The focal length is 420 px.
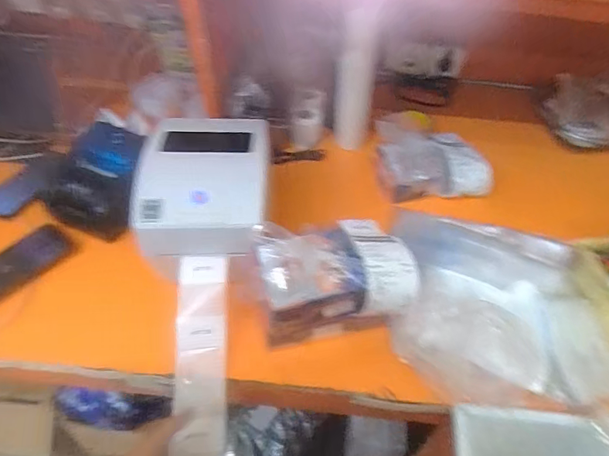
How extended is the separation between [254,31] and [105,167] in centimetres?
36.0

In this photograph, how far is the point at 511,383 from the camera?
0.526m

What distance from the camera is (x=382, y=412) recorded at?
58.1 cm

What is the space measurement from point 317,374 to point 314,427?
596 mm

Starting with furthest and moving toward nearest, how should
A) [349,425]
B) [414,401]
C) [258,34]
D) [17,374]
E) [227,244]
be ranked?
[349,425] → [258,34] → [17,374] → [227,244] → [414,401]

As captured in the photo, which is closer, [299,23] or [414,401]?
[414,401]

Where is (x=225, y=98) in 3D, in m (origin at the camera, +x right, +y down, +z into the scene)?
(-0.178, -0.301, 0.992)

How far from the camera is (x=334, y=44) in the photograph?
0.749m

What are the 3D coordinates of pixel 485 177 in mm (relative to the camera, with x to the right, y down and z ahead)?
(326, -91, 720)

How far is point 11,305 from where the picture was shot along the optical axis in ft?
2.243

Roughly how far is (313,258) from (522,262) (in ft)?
1.147

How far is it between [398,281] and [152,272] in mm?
421

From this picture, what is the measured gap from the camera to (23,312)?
2.264 ft

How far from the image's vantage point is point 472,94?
0.917 metres

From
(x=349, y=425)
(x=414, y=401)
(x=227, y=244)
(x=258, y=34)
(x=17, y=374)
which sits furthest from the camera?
(x=349, y=425)

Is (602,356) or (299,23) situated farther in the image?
(299,23)

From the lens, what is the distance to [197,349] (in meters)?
0.584

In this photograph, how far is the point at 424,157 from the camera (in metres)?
0.780

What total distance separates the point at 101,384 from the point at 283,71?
64.8cm

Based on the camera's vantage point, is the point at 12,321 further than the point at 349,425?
No

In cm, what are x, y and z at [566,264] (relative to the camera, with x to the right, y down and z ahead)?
(41.8, 5.9, 62.6)

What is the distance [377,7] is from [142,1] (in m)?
0.595

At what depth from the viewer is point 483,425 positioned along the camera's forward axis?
50.3 centimetres
